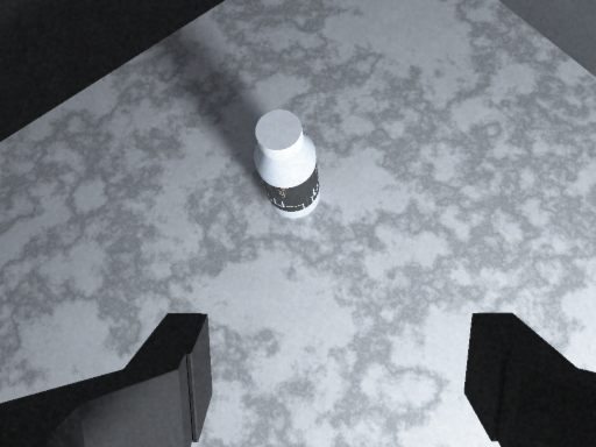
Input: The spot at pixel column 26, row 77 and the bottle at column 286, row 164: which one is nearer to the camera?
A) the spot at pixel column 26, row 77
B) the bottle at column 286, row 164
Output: B) the bottle at column 286, row 164
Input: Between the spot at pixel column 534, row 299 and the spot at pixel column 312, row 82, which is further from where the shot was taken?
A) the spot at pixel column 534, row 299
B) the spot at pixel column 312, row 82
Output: B) the spot at pixel column 312, row 82
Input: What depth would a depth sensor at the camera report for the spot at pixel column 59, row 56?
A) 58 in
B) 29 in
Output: B) 29 in
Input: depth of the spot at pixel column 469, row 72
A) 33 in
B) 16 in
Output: B) 16 in
